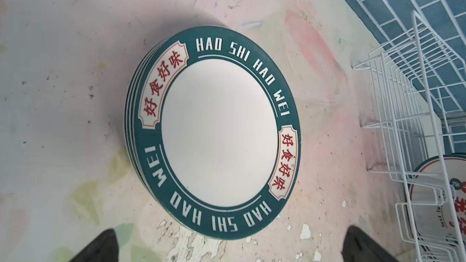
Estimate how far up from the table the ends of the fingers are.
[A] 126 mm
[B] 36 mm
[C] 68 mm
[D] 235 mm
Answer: A
